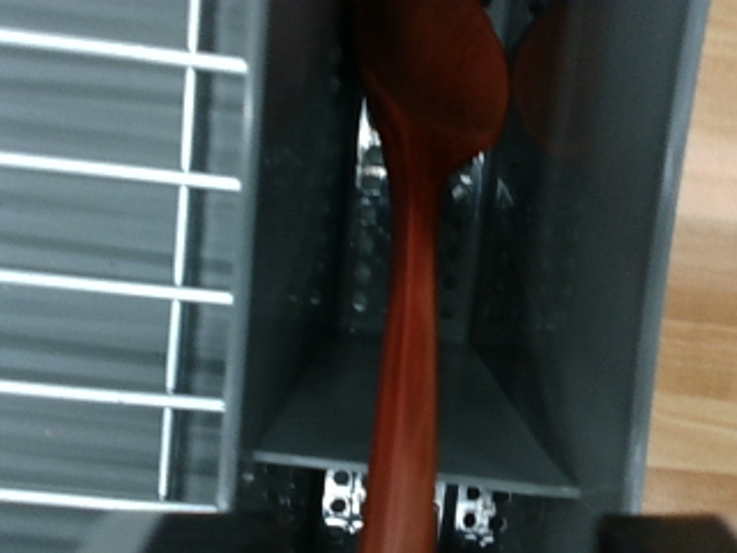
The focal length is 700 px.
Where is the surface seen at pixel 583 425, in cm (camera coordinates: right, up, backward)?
(3.0, -2.2, -10.6)

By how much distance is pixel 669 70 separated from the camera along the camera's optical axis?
8.8 centimetres

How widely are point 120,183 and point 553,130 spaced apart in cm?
12.6

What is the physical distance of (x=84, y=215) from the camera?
0.203 m

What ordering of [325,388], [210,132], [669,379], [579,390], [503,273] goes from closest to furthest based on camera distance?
[579,390], [325,388], [503,273], [210,132], [669,379]

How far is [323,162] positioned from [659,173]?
74mm

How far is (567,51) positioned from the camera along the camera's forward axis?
132 mm

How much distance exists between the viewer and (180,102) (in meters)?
0.200

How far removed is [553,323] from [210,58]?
0.115 m

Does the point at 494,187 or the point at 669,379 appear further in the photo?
the point at 669,379

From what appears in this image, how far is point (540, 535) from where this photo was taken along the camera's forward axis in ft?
0.416

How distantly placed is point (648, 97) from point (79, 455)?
19.0 centimetres

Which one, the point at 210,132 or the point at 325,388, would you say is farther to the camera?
the point at 210,132

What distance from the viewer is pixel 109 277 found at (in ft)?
0.676

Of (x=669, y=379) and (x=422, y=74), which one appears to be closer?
(x=422, y=74)

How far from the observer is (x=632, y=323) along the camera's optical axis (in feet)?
0.300

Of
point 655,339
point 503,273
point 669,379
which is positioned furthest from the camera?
point 669,379

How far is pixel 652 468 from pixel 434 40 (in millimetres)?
177

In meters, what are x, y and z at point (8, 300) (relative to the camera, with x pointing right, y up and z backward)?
(-0.108, -0.007, -0.207)

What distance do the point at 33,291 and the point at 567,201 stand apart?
6.23 inches

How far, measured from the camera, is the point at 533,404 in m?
0.131

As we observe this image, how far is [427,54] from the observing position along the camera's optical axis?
0.556ft

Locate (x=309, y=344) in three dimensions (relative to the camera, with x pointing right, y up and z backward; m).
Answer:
(-0.015, -0.015, -0.152)
